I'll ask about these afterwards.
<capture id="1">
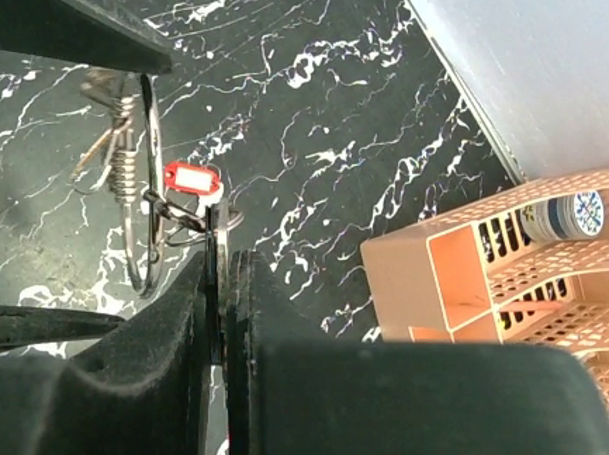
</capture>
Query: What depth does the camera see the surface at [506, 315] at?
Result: Roughly 0.661 meters.
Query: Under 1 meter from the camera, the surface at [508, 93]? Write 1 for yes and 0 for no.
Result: 1
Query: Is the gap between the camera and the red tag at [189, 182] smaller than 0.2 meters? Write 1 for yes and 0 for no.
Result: 0
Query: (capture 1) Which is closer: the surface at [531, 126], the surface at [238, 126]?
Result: The surface at [238, 126].
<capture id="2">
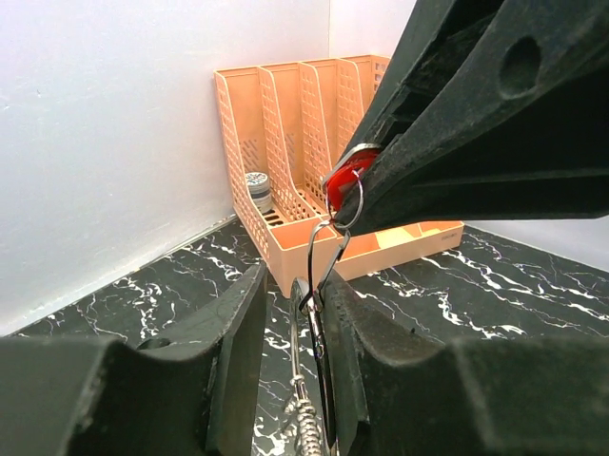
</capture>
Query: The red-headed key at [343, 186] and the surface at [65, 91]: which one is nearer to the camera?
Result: The red-headed key at [343, 186].
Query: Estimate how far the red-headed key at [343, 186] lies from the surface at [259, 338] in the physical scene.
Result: Roughly 0.060 meters.
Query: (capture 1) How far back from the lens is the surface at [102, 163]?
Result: Roughly 0.413 meters.
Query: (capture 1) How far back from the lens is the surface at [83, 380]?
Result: Roughly 0.038 meters.
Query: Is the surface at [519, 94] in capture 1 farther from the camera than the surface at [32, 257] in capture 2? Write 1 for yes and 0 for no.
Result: 1
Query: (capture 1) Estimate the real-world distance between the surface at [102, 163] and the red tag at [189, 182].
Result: Roughly 0.071 meters.
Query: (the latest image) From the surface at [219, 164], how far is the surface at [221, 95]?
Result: Roughly 0.135 meters.
